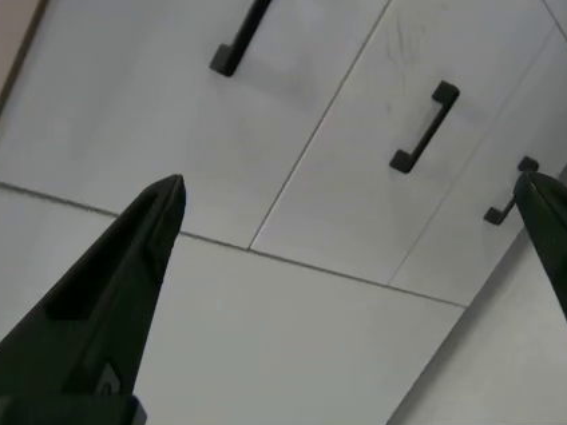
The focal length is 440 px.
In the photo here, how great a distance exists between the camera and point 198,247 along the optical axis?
389 millimetres

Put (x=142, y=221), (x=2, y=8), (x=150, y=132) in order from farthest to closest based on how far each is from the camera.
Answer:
1. (x=150, y=132)
2. (x=2, y=8)
3. (x=142, y=221)

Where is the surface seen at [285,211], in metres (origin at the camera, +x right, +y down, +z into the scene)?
(0.002, 0.000, 0.408)

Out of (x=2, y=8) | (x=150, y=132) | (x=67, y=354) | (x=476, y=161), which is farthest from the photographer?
(x=476, y=161)

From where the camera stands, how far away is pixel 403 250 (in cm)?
49.8

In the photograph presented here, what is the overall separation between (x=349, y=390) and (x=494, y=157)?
1.152ft

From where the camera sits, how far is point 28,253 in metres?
0.332

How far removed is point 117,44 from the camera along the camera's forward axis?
295mm

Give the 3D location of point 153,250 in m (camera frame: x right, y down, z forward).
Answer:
(-0.030, 0.009, 0.103)

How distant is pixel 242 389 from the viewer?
0.491 meters

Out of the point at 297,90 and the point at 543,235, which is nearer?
the point at 543,235

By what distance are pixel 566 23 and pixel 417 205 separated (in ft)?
0.847

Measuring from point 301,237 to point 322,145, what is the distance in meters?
0.094

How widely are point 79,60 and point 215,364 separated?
31.0 centimetres

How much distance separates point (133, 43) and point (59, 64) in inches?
1.84

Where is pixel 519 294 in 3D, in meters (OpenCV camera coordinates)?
(0.379, 0.133, 0.670)

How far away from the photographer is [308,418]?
565 mm

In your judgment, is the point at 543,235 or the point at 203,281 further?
the point at 203,281

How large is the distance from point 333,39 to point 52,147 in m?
0.222

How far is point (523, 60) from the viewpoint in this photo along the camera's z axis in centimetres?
44.9

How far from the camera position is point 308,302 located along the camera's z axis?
47.1cm

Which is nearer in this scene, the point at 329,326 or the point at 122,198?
the point at 122,198

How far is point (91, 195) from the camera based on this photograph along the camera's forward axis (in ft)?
1.090
